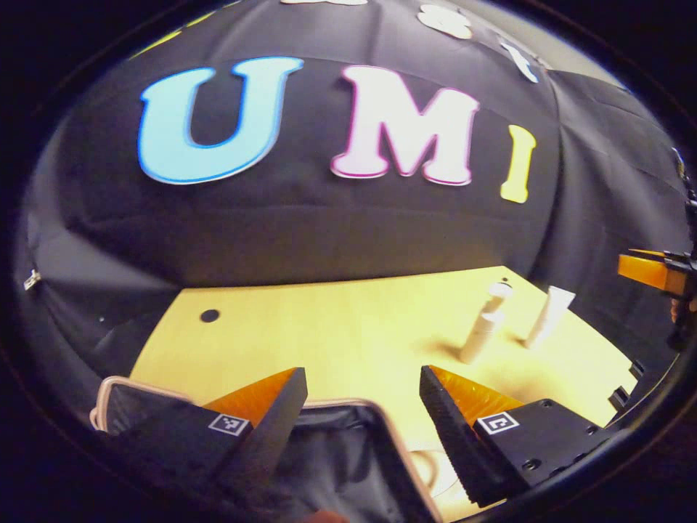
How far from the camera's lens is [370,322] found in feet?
1.55

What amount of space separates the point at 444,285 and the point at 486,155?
416mm

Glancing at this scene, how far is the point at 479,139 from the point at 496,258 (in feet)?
1.47

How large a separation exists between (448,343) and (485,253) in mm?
411

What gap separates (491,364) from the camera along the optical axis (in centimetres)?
32.9

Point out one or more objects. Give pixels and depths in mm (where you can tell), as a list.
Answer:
- wooden table (332,327): 458 mm
- white tube (548,316)
- open suitcase (347,450)
- white pump bottle (483,325): 304 mm

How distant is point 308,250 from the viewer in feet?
1.88

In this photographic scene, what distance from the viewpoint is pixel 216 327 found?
1.421ft

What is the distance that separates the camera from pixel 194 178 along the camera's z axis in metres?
0.37

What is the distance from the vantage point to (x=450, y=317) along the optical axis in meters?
0.47

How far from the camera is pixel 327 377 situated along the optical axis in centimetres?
33.3

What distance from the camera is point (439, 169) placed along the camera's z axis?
0.48 meters

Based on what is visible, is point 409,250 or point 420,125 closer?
point 420,125

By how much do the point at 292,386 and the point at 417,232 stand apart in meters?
0.55

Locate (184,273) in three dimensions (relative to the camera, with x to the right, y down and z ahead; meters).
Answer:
(-0.464, 0.035, 0.541)

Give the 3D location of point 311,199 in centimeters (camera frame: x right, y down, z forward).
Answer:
(-8.2, -15.2, 49.0)

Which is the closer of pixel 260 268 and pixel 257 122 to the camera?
pixel 257 122
